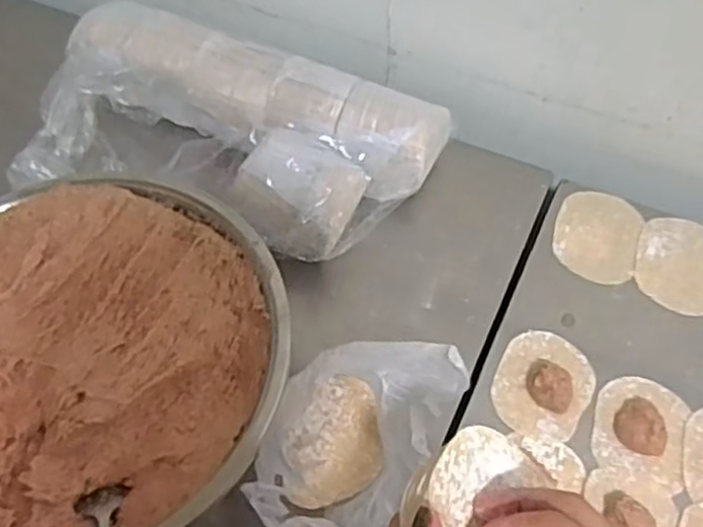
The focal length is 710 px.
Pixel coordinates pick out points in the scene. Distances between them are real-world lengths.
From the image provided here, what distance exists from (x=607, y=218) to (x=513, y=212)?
0.275 ft

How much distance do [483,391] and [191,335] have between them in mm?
239

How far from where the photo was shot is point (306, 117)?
2.031 feet

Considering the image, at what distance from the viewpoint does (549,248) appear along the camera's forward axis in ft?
2.08

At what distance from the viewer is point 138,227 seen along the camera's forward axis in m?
0.52

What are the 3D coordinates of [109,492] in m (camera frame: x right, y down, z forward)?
(-0.149, 0.140, 0.439)

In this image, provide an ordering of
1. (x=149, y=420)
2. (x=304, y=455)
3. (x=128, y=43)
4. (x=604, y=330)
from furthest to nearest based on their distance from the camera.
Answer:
(x=128, y=43) > (x=604, y=330) > (x=304, y=455) > (x=149, y=420)

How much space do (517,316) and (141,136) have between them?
39.6 cm

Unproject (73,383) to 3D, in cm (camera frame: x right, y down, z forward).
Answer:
(-17.2, 7.4, 44.1)

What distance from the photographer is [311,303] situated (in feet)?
2.03

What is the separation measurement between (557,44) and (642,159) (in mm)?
136

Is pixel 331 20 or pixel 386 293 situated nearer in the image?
pixel 386 293

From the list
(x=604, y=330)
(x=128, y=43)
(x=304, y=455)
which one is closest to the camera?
(x=304, y=455)

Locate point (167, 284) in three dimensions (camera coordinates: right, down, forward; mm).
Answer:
(-126, 14, 490)

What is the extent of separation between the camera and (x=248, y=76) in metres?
0.64

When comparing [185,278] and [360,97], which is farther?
[360,97]

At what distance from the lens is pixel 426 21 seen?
659 mm

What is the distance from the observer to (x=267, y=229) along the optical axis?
582mm

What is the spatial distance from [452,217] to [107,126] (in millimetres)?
337

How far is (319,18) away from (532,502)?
0.53 m

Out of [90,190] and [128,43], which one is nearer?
[90,190]

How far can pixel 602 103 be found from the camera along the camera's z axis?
0.64 metres

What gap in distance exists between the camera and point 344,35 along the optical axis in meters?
0.71
